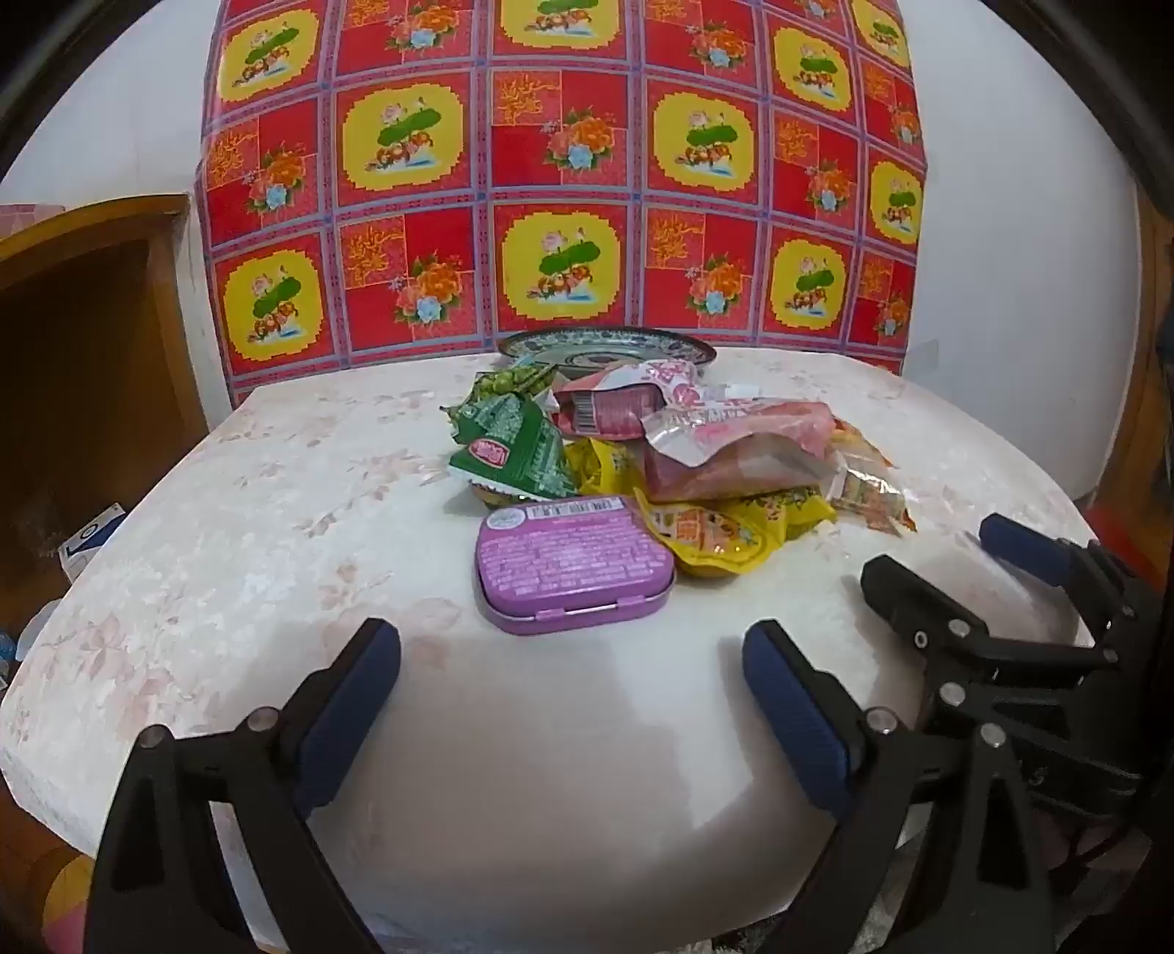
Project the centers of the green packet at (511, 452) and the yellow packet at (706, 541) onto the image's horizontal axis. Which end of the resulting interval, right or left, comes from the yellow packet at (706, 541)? Right
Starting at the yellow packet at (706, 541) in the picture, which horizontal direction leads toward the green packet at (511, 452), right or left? Left
